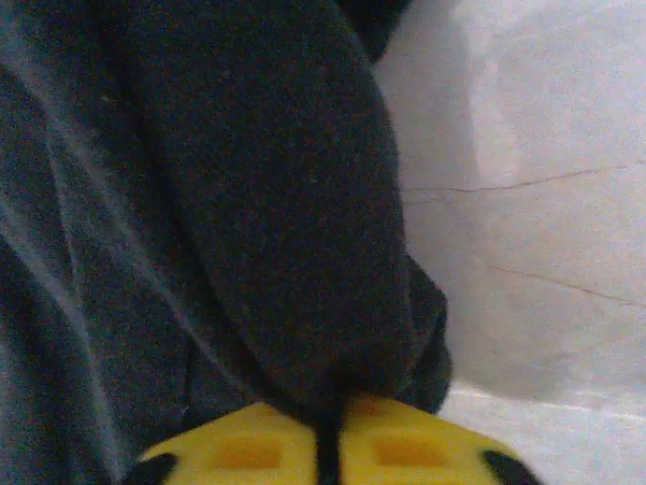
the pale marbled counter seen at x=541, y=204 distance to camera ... 3 in
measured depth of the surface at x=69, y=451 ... 6 in
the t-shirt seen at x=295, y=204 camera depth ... 3 in
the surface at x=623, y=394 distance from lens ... 3 in
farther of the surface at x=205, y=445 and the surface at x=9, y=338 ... the surface at x=9, y=338
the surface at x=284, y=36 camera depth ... 3 in
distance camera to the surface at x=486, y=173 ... 3 in
